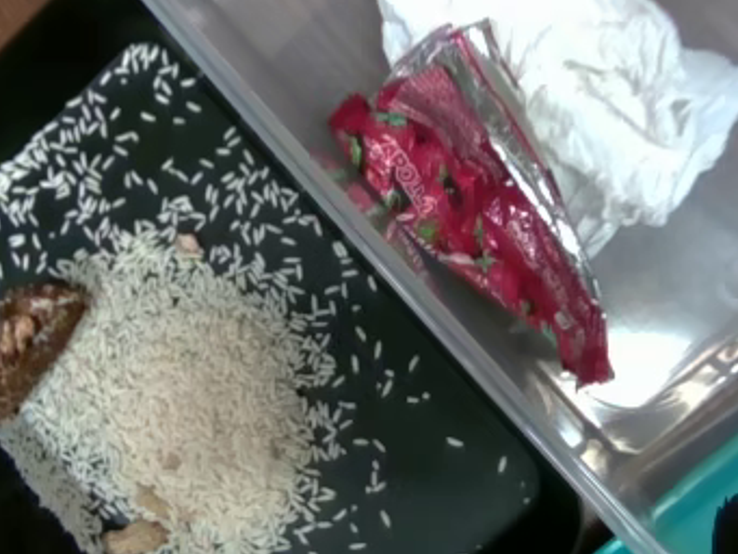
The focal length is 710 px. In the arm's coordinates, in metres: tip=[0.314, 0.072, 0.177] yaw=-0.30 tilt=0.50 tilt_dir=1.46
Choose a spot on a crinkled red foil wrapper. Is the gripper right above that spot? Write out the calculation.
Crinkled red foil wrapper: pixel (433, 141)
Going straight down, the gripper lands at: (425, 377)
Gap right in the image ≈ 0.004 m
Gap up in the image ≈ 0.084 m
Image right, in the arm's axes = (cos(yaw), sin(yaw)) = (cos(-0.30), sin(-0.30)) = (0.955, -0.296)
Image up, in the arm's axes = (-sin(yaw), cos(yaw)) = (0.296, 0.955)
Move = gap right × image right + gap up × image up = 0.004 × (0.955, -0.296) + 0.084 × (0.296, 0.955) = (0.029, 0.079) m
Target = tip + move = (0.314, 0.072) + (0.029, 0.079) = (0.343, 0.151) m
Distance to move = √(0.029² + 0.079²) = 0.084 m
Lined up (within 0.02 m)? 0.084 ≥ 0.02, so no
